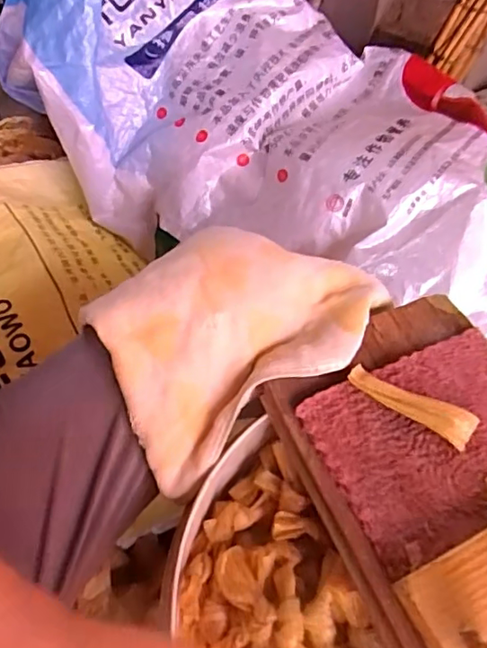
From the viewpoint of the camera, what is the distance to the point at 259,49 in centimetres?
67.9

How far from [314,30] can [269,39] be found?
0.228 feet

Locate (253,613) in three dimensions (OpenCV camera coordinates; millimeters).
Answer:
(4, 169, 362)

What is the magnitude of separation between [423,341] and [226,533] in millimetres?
190

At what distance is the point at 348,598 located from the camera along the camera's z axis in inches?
14.25

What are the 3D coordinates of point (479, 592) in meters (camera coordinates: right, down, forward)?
(0.119, 0.136, 0.326)

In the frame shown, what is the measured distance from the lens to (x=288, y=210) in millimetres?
641

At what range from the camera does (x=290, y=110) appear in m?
0.70

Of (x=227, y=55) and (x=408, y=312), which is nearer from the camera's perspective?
(x=408, y=312)

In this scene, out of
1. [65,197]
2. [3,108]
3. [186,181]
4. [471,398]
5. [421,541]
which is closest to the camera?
[421,541]

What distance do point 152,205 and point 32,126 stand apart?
13.32 inches

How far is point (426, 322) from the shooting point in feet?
1.42

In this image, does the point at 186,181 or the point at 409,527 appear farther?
the point at 186,181

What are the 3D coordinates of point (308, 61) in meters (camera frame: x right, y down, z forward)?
(0.080, -0.324, 0.681)

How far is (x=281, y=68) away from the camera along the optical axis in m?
0.67

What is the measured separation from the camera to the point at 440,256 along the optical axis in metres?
0.56

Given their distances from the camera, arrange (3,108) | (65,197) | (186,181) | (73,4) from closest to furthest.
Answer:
1. (73,4)
2. (186,181)
3. (65,197)
4. (3,108)

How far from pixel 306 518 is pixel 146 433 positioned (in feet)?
0.41

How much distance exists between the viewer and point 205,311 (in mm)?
381

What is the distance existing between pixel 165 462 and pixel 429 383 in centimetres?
18.3

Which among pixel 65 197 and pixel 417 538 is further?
pixel 65 197

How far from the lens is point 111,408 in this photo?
1.251 ft

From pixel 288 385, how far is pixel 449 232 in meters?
0.28
